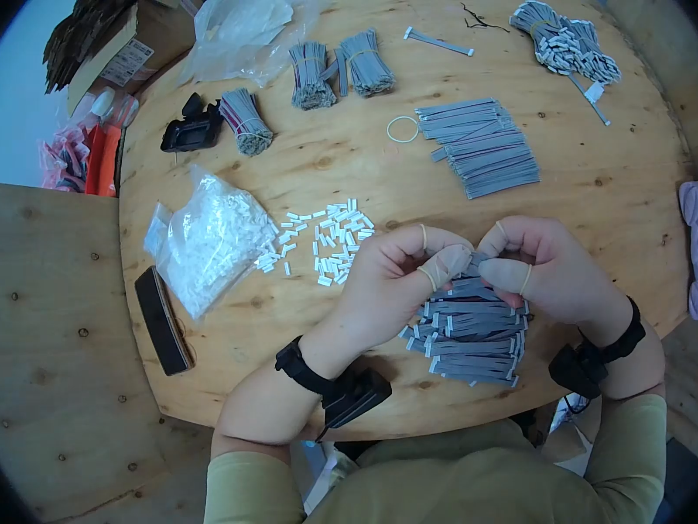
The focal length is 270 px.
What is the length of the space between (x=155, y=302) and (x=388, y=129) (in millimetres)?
389

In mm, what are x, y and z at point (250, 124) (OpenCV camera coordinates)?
(-110, -153, 257)

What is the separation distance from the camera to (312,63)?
0.769 ft

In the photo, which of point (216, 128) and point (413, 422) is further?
point (216, 128)

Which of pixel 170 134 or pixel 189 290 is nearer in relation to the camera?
pixel 189 290

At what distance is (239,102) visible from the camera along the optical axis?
0.26 metres

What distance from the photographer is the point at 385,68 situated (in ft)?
0.72

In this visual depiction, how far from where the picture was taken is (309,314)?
0.913 ft

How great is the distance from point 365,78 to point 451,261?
0.20 m

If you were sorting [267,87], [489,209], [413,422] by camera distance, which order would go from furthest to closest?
[267,87] > [413,422] > [489,209]

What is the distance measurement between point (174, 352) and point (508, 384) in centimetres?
42.7

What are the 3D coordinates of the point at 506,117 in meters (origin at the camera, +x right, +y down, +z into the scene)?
(0.166, -0.150, 0.215)

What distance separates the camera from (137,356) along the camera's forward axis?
364mm

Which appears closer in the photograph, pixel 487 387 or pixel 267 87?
pixel 487 387

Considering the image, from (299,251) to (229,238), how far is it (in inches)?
3.04

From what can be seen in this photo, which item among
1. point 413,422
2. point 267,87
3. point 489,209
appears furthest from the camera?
point 267,87

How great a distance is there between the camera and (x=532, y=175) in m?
0.21

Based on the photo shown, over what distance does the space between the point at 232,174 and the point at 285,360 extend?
22.8 cm

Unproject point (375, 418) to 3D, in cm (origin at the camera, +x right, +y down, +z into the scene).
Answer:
(2.9, 17.6, 26.4)

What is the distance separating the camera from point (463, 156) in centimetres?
22.8

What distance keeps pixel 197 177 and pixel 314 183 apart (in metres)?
0.14

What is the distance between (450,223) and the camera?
9.53 inches

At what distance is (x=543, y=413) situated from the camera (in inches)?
22.87
